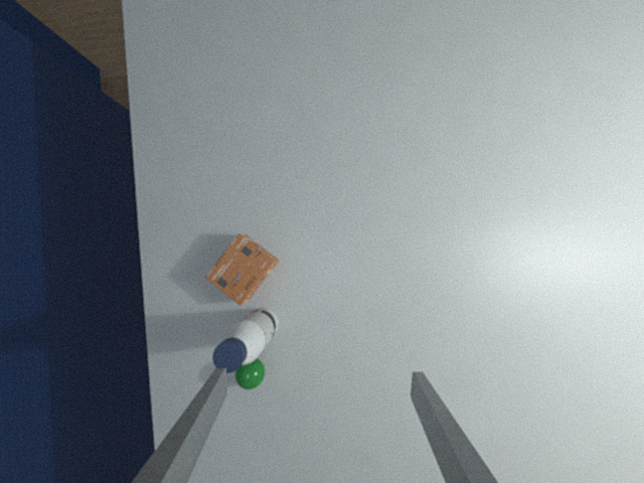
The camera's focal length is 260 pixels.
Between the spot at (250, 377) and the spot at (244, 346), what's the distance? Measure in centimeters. 10.5 cm
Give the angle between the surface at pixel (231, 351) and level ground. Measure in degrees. 0°
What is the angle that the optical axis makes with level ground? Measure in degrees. 86°
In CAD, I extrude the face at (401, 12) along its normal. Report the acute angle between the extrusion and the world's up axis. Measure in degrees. 0°
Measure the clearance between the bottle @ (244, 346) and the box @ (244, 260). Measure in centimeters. 1.5 cm
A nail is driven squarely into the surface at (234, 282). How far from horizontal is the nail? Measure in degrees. 90°
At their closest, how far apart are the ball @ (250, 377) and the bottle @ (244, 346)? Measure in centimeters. 2.0 cm
